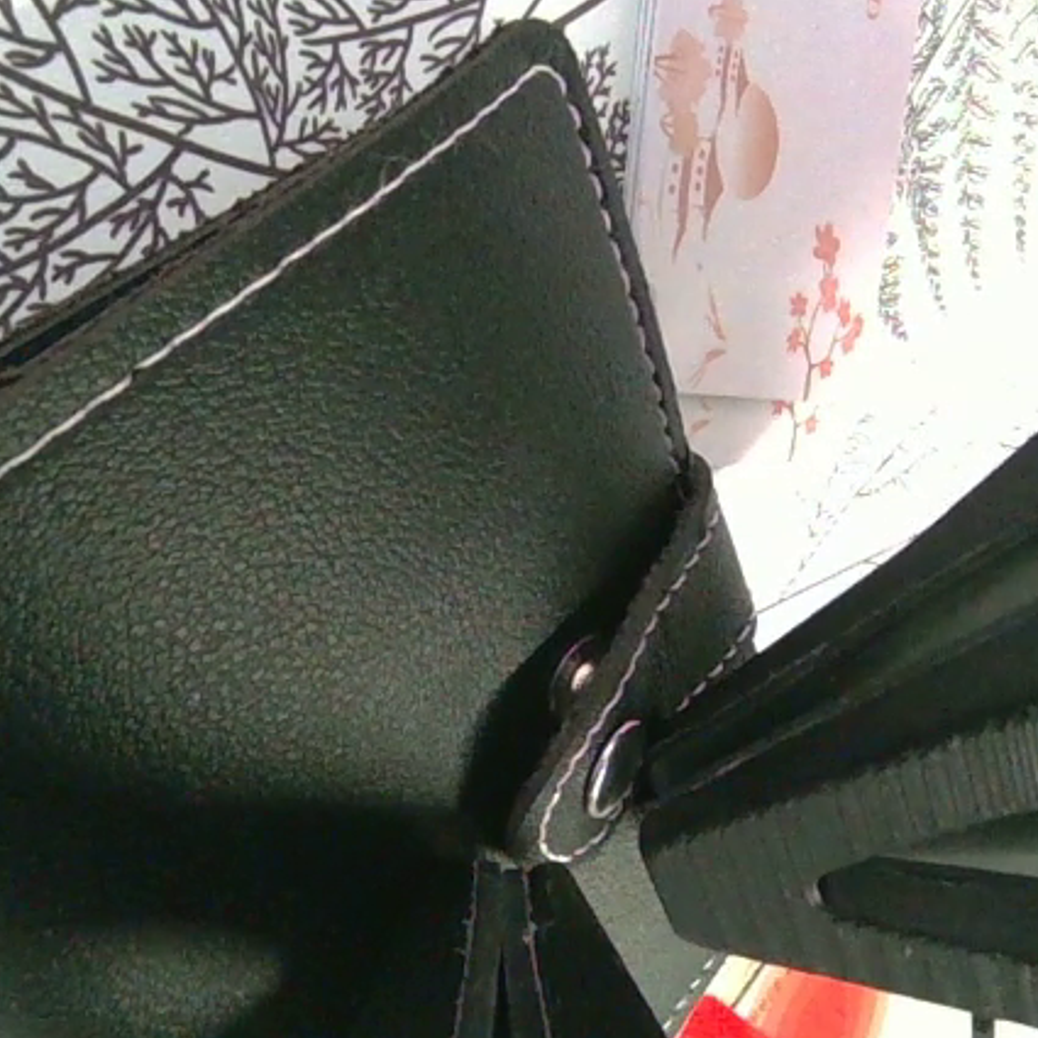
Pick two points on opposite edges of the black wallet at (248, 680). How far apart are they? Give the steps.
Physical size ≈ 5.3 cm
Endpoints: (34, 325), (457, 1025)
Apparent size = √((457 - 34)² + (1025 - 325)²) = 818 px
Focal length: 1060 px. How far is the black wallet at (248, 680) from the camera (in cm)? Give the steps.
Distance from the camera = focal length · physical size / apparent size = 1060 · 5.3 / 818 = 6.9 cm
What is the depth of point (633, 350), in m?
0.095
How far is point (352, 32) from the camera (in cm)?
8.7
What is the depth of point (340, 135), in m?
0.088
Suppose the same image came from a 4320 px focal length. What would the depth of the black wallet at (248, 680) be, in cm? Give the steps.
Distance from the camera = focal length · physical size / apparent size = 4320 · 5.3 / 818 = 28.0 cm
